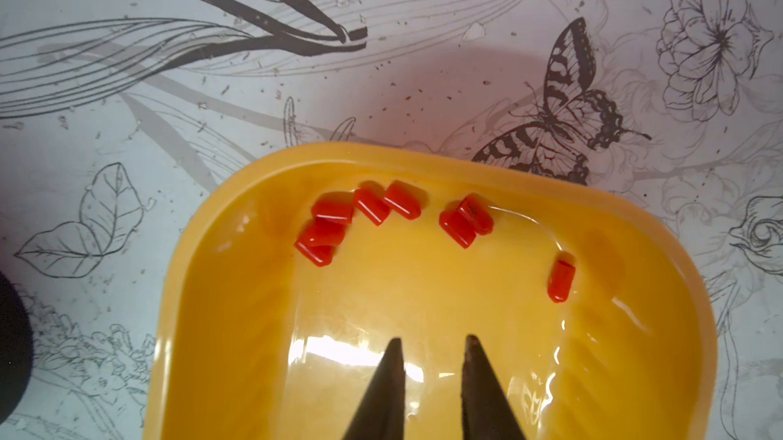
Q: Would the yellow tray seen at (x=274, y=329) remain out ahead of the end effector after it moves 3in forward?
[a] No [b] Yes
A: [a]
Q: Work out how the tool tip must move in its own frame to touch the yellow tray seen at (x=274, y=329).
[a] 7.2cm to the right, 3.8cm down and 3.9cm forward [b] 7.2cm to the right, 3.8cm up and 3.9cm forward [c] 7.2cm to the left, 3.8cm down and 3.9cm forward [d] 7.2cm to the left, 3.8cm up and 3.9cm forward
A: [c]
